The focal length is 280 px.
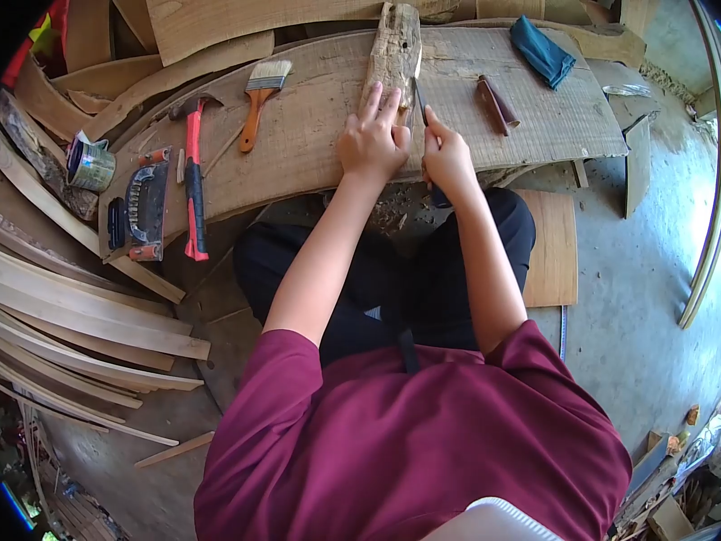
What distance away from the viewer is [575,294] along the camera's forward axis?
63.4 cm

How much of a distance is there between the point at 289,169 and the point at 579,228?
832mm

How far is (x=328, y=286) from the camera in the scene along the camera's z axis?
0.34 m

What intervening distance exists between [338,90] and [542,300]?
2.327 ft

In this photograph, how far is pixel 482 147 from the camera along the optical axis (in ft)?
1.27

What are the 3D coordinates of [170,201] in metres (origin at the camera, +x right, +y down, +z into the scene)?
(-0.362, -0.133, 0.423)

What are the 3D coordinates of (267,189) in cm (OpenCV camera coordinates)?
(-15.1, -13.1, 41.4)

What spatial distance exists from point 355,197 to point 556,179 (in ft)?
2.35

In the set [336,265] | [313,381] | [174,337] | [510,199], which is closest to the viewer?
[313,381]

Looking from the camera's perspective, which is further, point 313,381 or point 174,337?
point 174,337

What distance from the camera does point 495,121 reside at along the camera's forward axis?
0.37 m

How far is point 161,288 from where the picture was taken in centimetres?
67.7

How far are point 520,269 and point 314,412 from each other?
16.67 inches

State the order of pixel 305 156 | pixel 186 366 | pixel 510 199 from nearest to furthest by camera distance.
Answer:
pixel 305 156
pixel 510 199
pixel 186 366

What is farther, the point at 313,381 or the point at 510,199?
the point at 510,199

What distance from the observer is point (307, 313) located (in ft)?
1.07

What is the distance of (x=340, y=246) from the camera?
34.1 centimetres

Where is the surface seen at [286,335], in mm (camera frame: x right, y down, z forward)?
(-87, 75, 310)

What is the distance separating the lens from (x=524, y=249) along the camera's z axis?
1.473 feet

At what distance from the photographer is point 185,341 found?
0.67 m

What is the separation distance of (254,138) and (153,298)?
23.22 inches

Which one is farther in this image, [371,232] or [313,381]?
[371,232]

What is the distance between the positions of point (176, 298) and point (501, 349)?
862 mm
